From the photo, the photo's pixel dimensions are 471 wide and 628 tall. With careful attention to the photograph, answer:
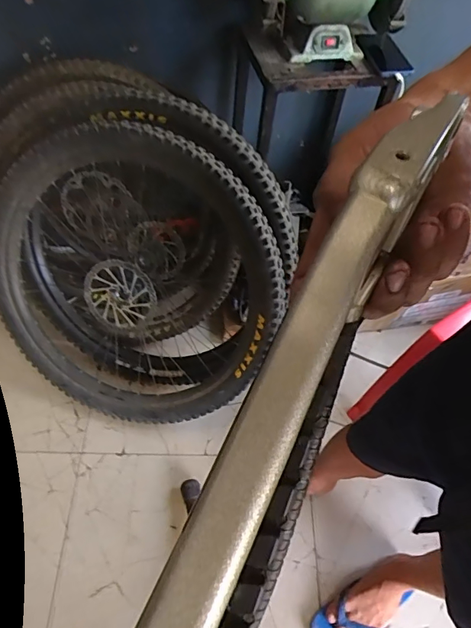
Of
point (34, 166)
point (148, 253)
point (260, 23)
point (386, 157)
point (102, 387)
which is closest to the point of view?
point (386, 157)

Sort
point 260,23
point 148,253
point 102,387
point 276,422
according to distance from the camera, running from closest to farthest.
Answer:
point 276,422 → point 260,23 → point 148,253 → point 102,387

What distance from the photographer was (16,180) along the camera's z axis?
960mm

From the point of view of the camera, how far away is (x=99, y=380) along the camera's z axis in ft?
3.94

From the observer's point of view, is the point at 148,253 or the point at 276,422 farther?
the point at 148,253

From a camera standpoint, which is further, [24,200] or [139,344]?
[139,344]

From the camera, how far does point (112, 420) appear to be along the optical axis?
3.828ft

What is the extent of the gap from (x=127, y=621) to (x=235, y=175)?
0.96 meters

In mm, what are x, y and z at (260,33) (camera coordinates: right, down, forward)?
(49, -550, 880)

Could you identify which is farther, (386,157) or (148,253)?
(148,253)

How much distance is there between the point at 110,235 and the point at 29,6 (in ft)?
1.70

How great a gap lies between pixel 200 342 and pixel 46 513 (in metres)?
0.59

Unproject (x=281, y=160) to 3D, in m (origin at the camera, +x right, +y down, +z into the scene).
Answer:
(0.137, -0.457, 1.329)

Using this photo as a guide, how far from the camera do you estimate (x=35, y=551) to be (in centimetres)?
99.4

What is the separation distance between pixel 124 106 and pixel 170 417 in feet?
2.38

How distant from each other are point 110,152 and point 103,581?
0.93 meters

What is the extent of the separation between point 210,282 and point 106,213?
1.064 ft

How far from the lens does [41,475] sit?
1094 millimetres

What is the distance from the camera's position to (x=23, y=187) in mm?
971

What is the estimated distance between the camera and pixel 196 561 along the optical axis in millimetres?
101

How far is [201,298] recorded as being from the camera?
3.913 feet

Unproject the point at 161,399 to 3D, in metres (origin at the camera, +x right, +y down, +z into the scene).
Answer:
(-0.190, 0.220, 1.120)

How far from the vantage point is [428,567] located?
35.38 inches
